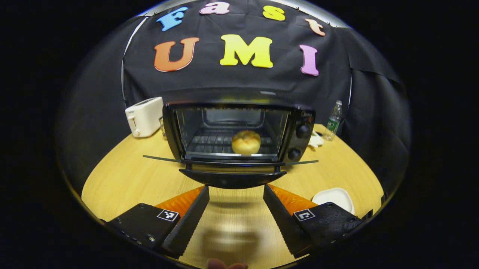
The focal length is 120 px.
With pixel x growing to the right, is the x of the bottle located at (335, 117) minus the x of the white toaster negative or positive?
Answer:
positive
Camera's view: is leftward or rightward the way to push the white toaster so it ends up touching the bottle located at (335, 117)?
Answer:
rightward
